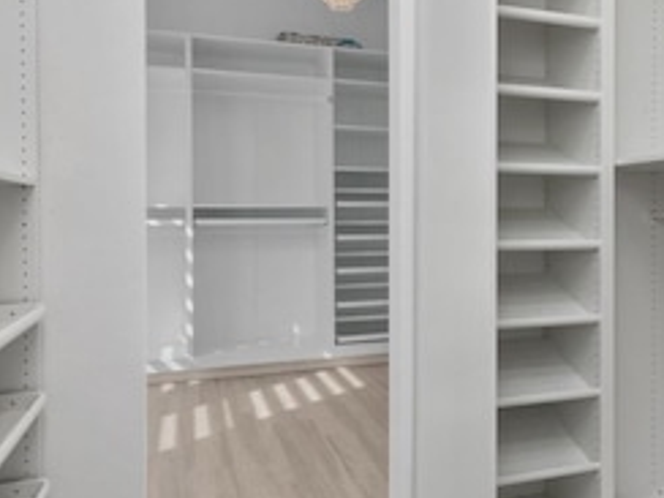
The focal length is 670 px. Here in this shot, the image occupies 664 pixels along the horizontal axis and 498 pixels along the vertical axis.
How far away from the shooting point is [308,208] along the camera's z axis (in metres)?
4.94

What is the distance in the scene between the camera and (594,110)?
1748 mm

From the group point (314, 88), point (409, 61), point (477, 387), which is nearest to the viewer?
point (477, 387)

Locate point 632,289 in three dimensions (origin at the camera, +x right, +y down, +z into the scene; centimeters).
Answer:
(98, 13, 205)

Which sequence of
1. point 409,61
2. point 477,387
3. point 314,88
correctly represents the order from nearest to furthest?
point 477,387, point 409,61, point 314,88

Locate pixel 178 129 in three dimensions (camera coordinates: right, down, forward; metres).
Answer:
(-0.97, -0.80, 4.68)

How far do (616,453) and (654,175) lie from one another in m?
0.91

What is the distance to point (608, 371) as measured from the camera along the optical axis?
1753 mm

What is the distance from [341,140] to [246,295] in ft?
4.22

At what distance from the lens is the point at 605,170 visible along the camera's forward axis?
1.71 metres

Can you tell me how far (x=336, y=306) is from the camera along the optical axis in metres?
4.90

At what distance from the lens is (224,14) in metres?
5.12

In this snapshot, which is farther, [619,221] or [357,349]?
[357,349]

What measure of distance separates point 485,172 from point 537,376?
68cm

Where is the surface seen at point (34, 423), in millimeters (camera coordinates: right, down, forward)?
(-699, 419, 1827)

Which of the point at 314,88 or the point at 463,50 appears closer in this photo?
the point at 463,50

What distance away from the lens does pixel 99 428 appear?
1881mm

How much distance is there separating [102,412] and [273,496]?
109cm

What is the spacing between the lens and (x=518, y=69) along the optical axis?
199 cm

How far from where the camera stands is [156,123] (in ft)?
15.3

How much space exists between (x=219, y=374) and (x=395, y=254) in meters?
2.87

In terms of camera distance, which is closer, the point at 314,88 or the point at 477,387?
the point at 477,387

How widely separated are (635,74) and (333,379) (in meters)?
3.01
